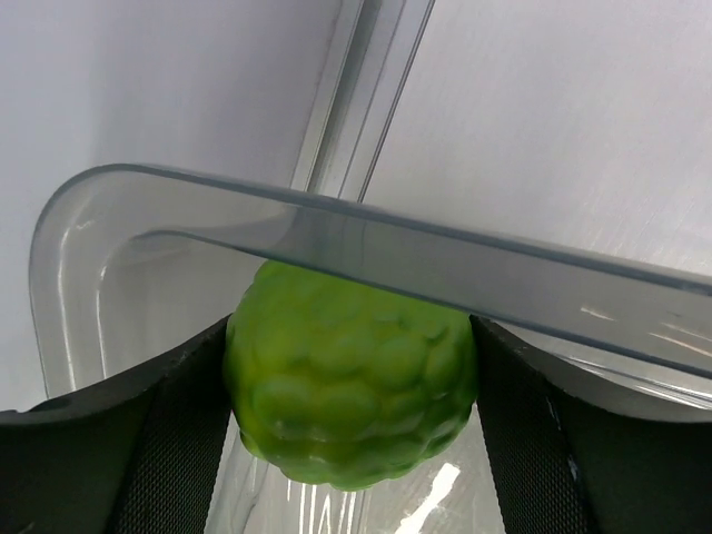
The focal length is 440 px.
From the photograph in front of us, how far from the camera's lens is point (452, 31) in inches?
4.99

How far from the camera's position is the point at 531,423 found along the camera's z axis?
0.090 metres

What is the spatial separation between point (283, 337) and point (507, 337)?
60mm

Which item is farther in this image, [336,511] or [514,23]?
[336,511]

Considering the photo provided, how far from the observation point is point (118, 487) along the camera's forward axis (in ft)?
0.232

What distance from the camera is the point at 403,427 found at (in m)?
0.106

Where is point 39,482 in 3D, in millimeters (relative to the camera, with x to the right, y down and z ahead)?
(-42, 28, 57)

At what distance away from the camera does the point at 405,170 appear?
5.73 inches

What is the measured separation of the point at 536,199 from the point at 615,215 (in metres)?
0.022

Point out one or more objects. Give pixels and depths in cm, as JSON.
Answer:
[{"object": "round green fruit", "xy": [350, 373], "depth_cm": 10.0}]

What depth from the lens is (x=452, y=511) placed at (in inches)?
7.30

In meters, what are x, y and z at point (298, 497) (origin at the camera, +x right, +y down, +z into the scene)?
(-0.031, 0.117, 0.222)

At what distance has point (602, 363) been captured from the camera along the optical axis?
0.143 m

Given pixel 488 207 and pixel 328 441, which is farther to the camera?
pixel 488 207

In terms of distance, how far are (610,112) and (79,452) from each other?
5.51 inches

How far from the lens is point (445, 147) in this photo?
13.8 cm

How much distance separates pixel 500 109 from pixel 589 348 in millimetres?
82

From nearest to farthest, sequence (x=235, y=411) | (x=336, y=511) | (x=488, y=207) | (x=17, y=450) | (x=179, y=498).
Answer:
(x=17, y=450)
(x=179, y=498)
(x=235, y=411)
(x=488, y=207)
(x=336, y=511)
